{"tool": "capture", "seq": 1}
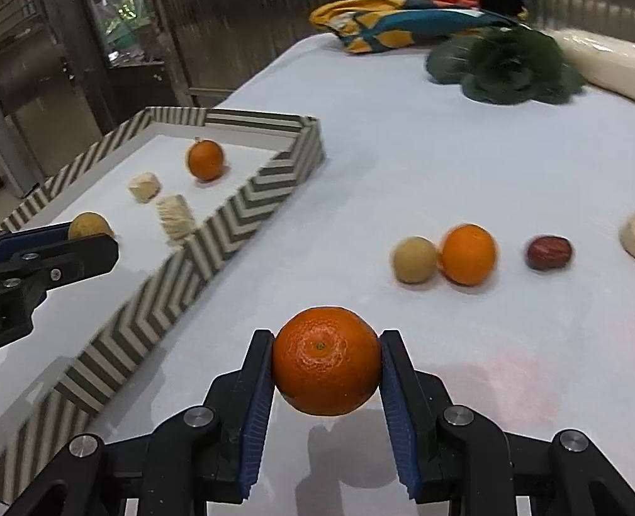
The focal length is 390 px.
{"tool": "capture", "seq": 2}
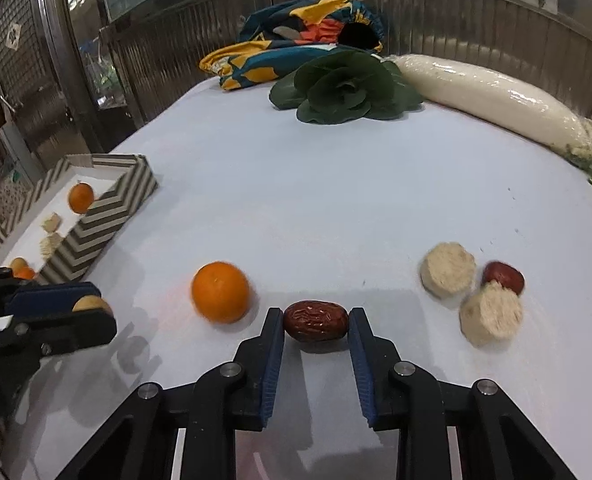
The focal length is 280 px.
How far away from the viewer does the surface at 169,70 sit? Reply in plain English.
The depth is 0.728 metres.

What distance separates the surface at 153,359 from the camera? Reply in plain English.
Roughly 0.129 metres from the viewpoint.

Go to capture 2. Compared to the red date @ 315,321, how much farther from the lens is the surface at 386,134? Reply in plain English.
The surface at 386,134 sits 0.131 metres further back.

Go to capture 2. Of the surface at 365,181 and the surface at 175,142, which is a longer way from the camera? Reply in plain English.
The surface at 175,142 is deeper.

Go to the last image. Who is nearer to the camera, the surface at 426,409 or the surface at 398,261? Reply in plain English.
Should be the surface at 426,409.

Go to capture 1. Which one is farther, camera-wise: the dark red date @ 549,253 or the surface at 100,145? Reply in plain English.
The surface at 100,145.

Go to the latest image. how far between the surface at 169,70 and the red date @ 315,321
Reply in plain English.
Around 0.965 metres, point to point.

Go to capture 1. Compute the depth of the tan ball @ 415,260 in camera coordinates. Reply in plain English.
It's about 0.194 metres away.

